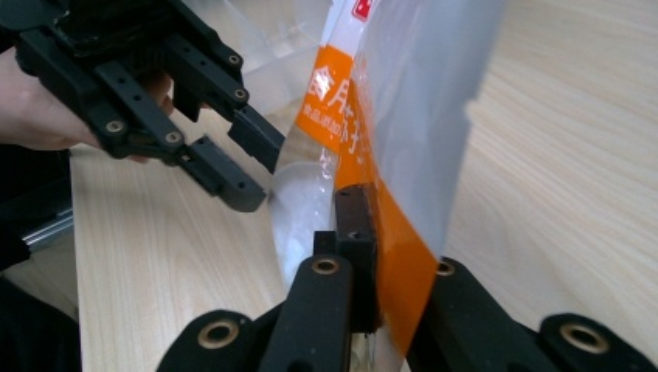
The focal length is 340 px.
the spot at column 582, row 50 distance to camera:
0.307 metres.
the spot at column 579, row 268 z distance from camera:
0.184 metres.
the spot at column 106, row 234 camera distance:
0.251 metres.
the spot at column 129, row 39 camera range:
0.159 metres.
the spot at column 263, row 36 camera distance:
0.390 metres.
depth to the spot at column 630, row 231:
0.193 metres.
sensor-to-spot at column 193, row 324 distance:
0.059 metres.
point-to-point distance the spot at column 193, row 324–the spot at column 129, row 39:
0.155 metres.
